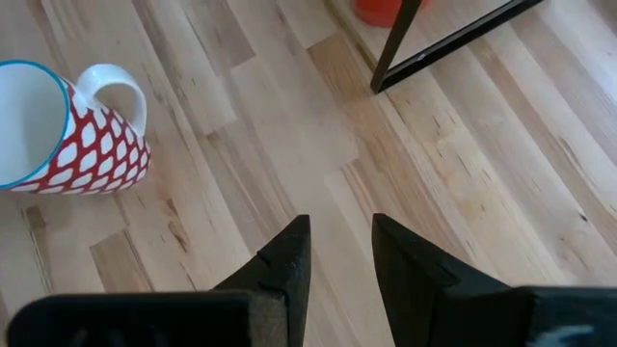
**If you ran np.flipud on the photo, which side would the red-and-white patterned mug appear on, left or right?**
left

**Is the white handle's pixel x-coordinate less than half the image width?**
yes

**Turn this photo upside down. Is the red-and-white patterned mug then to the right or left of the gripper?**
right

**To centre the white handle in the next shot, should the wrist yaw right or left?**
left

